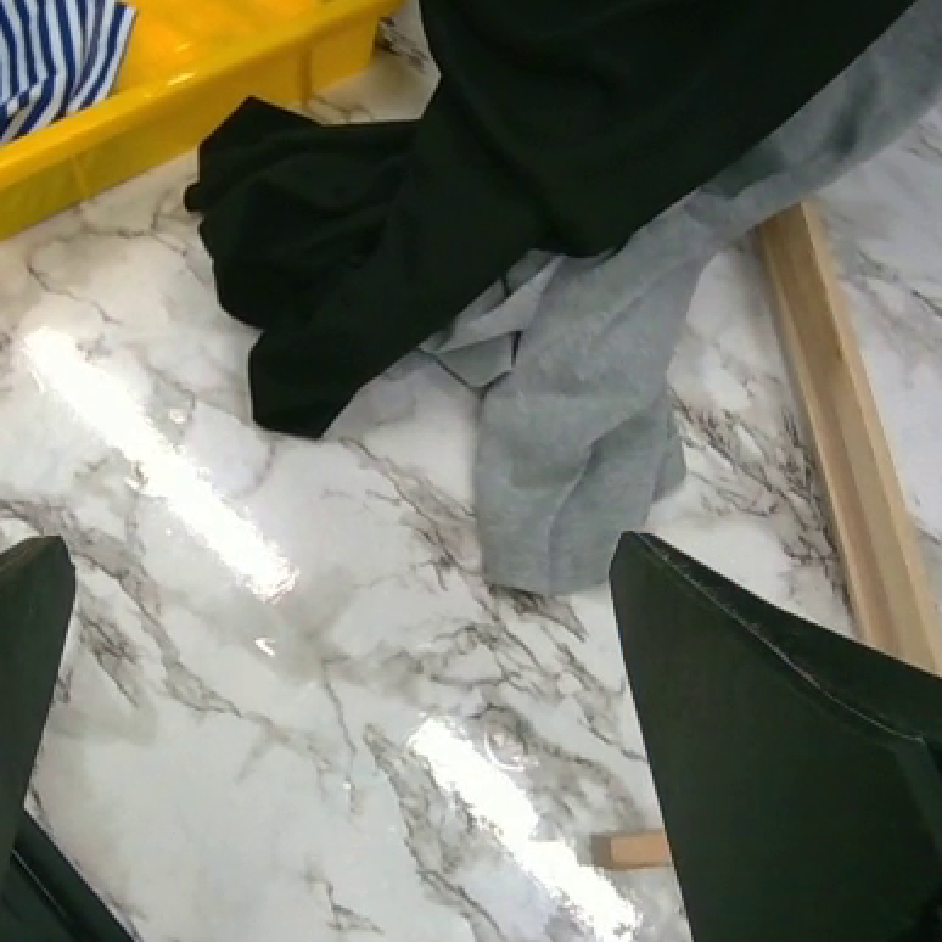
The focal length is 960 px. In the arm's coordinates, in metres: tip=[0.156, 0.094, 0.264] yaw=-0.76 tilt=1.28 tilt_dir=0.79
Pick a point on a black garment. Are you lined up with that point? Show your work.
Black garment: at (687, 42)
Where the gripper would land if it went straight down: (308, 734)
Error right in the picture ≈ 0.135 m
Error up in the picture ≈ 0.236 m
Picture right, in the arm's axes = (cos(yaw), sin(yaw)) = (cos(-0.76), sin(-0.76)) = (0.725, -0.689)
Picture up, in the arm's axes = (-sin(yaw), cos(yaw)) = (0.689, 0.725)
Move = error right × picture right + error up × picture up = 0.135 × (0.725, -0.689) + 0.236 × (0.689, 0.725) = (0.260, 0.078) m
Target = tip + move = (0.156, 0.094) + (0.260, 0.078) = (0.416, 0.172) m
Length of the move = √(0.260² + 0.078²) = 0.271 m
Lined up (within 0.02 m)? 0.271 ≥ 0.02, so no
